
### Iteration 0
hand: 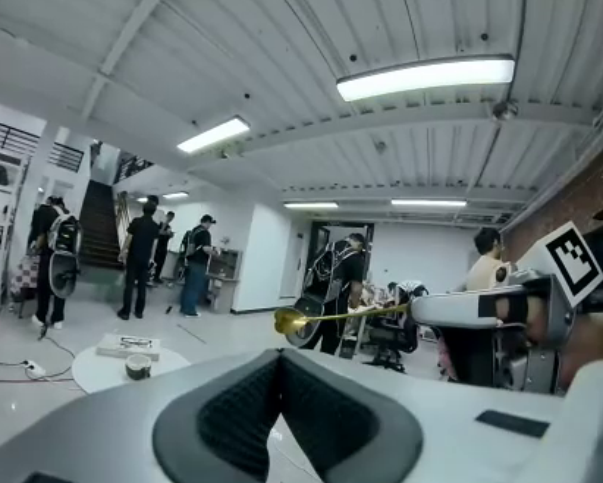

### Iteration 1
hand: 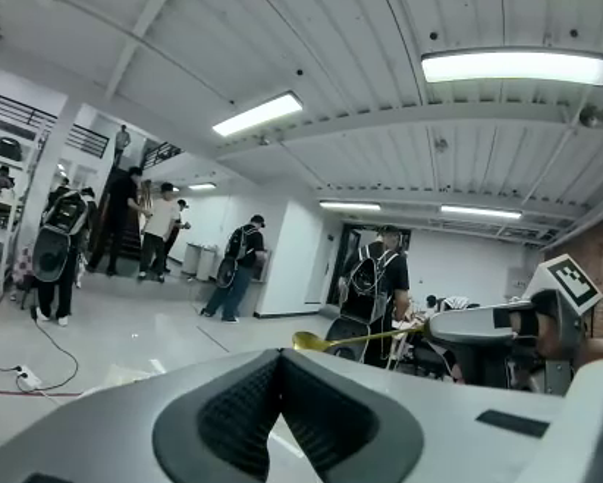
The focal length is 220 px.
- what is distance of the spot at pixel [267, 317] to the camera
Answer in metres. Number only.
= 4.22
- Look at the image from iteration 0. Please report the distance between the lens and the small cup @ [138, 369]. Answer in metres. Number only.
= 0.60
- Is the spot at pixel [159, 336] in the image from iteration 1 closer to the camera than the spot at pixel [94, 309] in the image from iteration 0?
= Yes
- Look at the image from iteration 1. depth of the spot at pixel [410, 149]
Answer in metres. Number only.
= 2.66
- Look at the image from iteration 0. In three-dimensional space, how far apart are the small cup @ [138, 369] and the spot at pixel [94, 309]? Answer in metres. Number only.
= 3.12
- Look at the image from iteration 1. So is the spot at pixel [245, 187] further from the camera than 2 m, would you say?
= Yes
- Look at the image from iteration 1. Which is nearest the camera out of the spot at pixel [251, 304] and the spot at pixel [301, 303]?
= spot at pixel [251, 304]
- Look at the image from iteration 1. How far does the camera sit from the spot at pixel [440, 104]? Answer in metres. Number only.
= 1.75
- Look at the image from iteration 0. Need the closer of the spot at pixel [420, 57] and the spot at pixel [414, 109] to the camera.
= spot at pixel [420, 57]
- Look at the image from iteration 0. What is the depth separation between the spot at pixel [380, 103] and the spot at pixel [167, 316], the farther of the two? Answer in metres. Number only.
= 1.14
